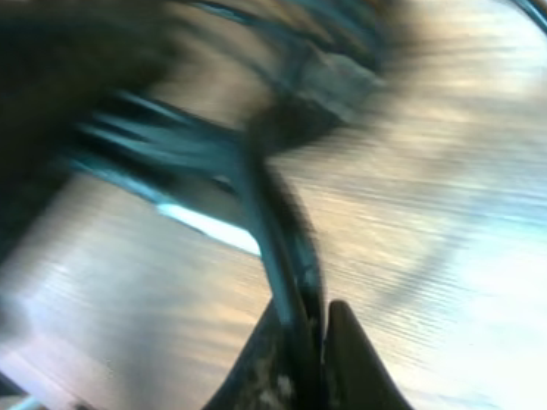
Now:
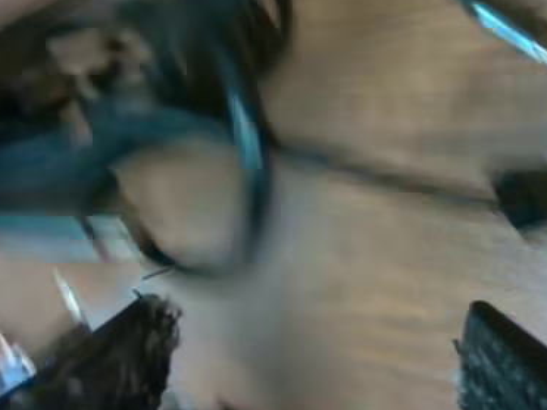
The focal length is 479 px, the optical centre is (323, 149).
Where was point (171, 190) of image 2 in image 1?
hidden
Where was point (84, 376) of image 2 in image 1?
on the gripper
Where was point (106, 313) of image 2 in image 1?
out of view
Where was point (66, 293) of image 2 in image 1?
out of view
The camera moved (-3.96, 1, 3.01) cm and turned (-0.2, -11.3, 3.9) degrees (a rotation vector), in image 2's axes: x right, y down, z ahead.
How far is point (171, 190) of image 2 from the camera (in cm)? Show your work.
Same point in image 1: hidden, so can't triangulate
Depth ≈ 36.5 cm
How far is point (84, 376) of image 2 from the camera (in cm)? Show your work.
Same point in image 1: it moves with the camera, so can't triangulate
Depth ≈ 6.3 cm
